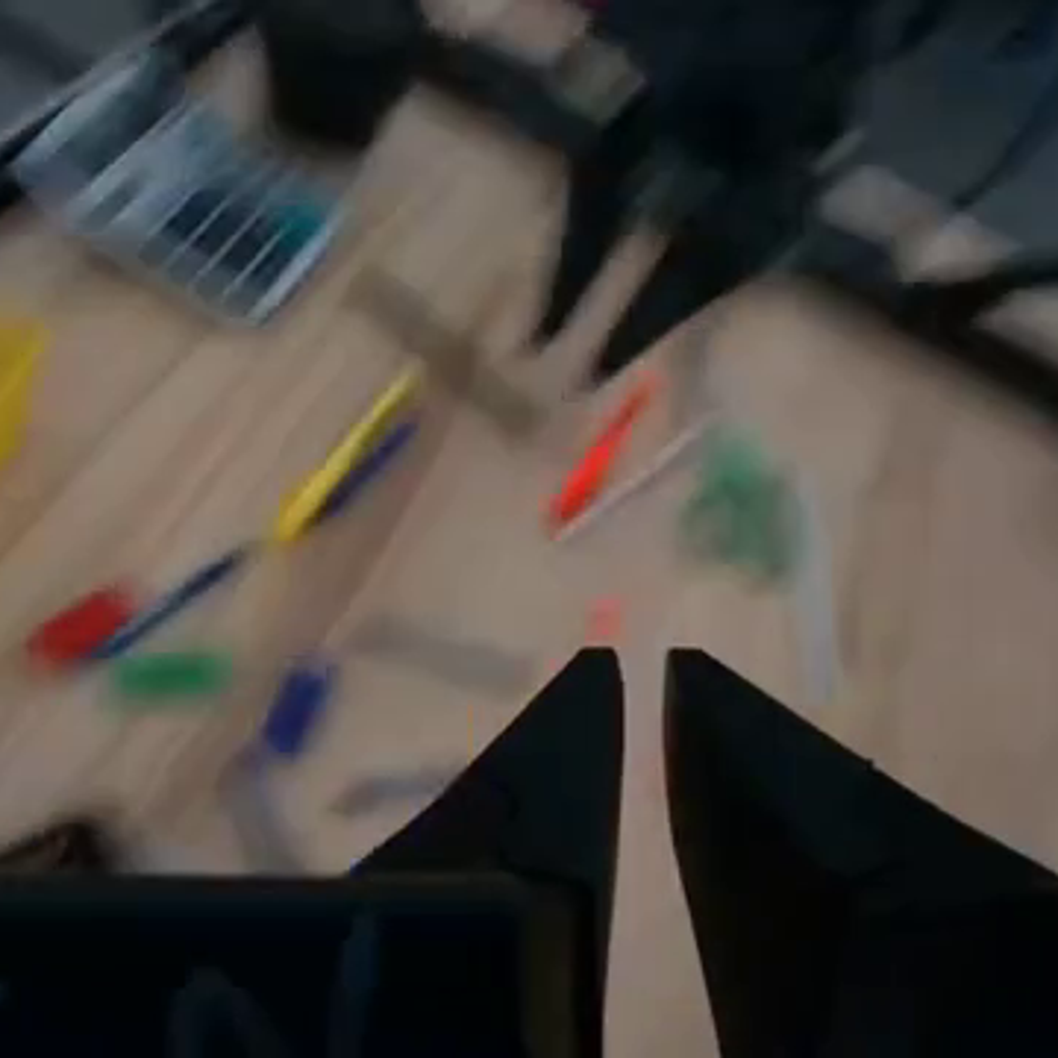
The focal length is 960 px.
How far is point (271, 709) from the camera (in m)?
0.423
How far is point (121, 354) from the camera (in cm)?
49.8
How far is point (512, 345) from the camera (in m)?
0.592
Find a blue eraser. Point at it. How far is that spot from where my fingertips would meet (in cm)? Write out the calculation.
Where the fingertips would meet: at (655, 704), depth ≈ 11.0 cm
Blue eraser: at (304, 692), depth ≈ 43.1 cm
Forward = object depth - fingertip depth = 43.1 - 11.0 = 32.1 cm
Right of the fingertips ≈ -12.9 cm
Down from the fingertips ≈ 5.1 cm
Distance = sqrt(forward^2 + right^2 + down^2) = sqrt(32.1^2 + (-12.9)^2 + 5.1^2) = 35.0 cm
